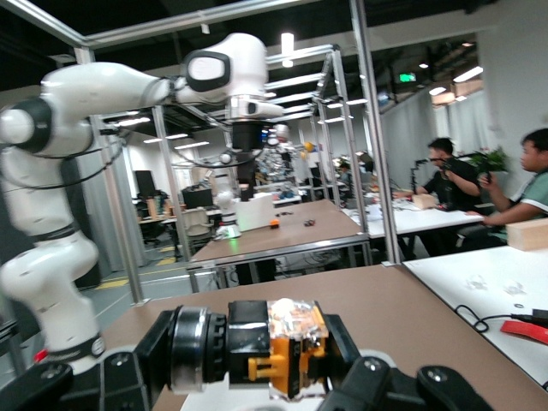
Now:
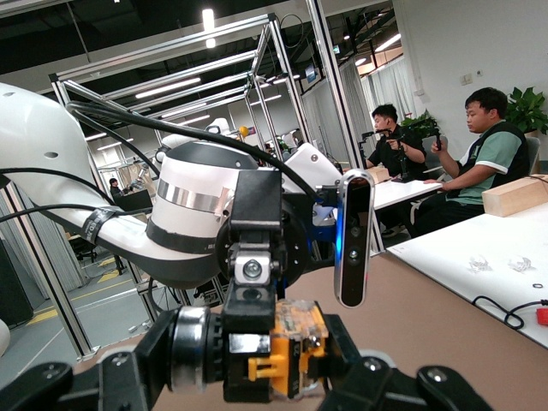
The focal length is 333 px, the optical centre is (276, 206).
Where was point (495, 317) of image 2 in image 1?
[468, 323]
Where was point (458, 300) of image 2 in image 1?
[445, 308]
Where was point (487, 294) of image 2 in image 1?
[469, 305]
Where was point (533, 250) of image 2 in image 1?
[532, 279]
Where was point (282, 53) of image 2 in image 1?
[339, 80]
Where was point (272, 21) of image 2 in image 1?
[334, 51]
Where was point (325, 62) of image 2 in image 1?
[366, 94]
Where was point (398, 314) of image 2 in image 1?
[388, 310]
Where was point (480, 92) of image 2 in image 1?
[537, 132]
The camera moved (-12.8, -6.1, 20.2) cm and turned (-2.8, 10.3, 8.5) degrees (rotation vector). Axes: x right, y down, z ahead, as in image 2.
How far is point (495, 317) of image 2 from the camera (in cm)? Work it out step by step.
Same point in image 1: (468, 323)
Lens distortion: small
Without the rotation = (468, 323) rotated by (2.8, -10.3, -8.5) degrees = (405, 274)
Disparity in x = 405 − 495 = -90 px
Pixels from centre = 405 − 276 = 129 px
Depth = (focal length × move right − pixels from centre × move ahead) ÷ disparity = (333 × (-12.8) − 129 × 20.2) ÷ (-90) = (-4262.4 − 2605.8) ÷ (-90) = -6868.2 ÷ (-90) = 76.3 cm
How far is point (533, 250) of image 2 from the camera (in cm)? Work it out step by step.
Same point in image 1: (532, 279)
Lens distortion: small
Without the rotation = (532, 279) rotated by (2.8, -10.3, -8.5) degrees = (452, 225)
Disparity in x = 452 − 533 = -81 px
Pixels from centre = 452 − 276 = 176 px
Depth = (focal length × move right − pixels from centre × move ahead) ÷ disparity = (333 × (-12.8) − 176 × 20.2) ÷ (-81) = (-4262.4 − 3555.2) ÷ (-81) = -7817.6 ÷ (-81) = 96.5 cm
